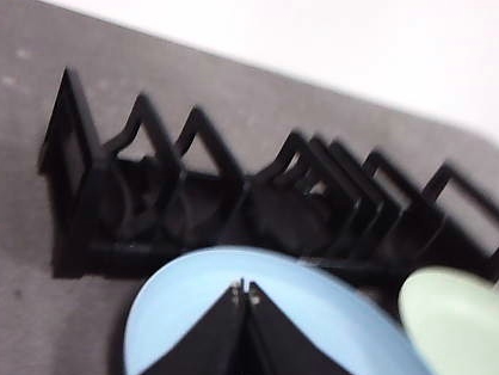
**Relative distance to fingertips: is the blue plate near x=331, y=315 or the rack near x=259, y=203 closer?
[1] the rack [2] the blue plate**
2

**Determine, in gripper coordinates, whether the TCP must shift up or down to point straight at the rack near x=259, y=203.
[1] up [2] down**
2

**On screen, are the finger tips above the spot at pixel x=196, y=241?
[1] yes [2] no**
2

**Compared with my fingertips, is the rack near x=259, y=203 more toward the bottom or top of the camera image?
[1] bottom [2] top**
2

